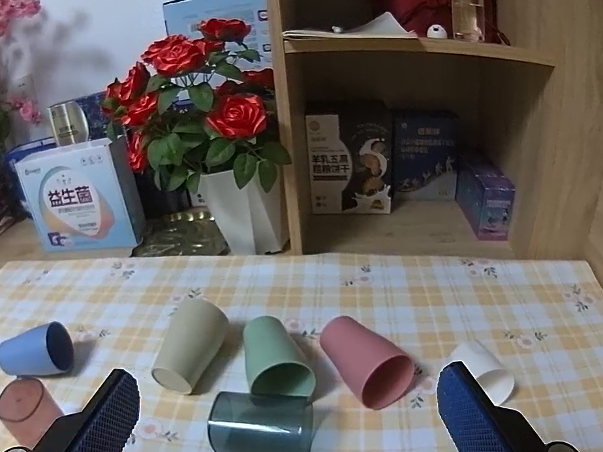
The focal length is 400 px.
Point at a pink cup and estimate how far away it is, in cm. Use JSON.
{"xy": [372, 365], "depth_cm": 38.6}
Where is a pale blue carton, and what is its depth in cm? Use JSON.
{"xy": [79, 188], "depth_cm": 76.8}
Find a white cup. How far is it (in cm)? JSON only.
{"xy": [488, 371], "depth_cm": 36.7}
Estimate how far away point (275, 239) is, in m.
0.727
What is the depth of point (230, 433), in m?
0.349
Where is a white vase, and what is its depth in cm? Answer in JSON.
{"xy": [252, 221], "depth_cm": 68.9}
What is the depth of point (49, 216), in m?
0.814
